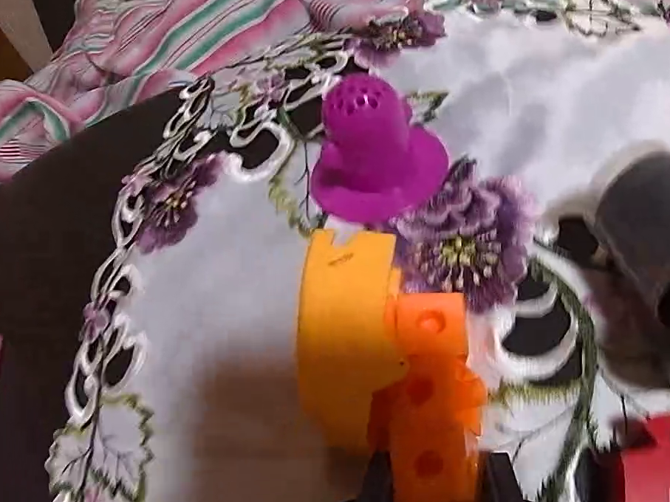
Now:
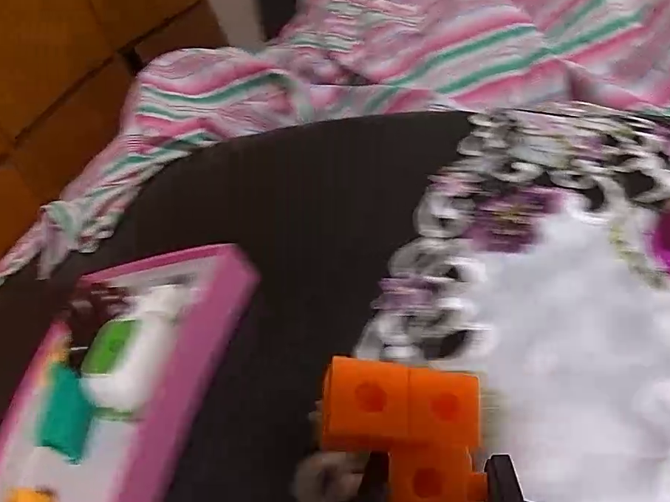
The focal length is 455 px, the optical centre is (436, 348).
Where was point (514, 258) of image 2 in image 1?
[172, 250]
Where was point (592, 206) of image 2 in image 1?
[261, 159]
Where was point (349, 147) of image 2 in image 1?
[77, 164]
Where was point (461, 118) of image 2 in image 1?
[174, 96]
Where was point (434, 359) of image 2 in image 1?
[110, 387]
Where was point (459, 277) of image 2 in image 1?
[129, 287]
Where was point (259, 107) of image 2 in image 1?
[27, 138]
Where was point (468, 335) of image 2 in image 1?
[132, 352]
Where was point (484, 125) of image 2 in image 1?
[187, 97]
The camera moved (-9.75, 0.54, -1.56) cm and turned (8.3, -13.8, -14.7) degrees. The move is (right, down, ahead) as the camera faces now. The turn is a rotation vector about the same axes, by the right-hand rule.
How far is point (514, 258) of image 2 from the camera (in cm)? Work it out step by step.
Same point in image 1: (172, 250)
Lens distortion: too large to triangulate
Depth ≈ 21.7 cm
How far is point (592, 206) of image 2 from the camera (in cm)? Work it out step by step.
Same point in image 1: (261, 159)
Lens distortion: too large to triangulate
Depth ≈ 22.5 cm
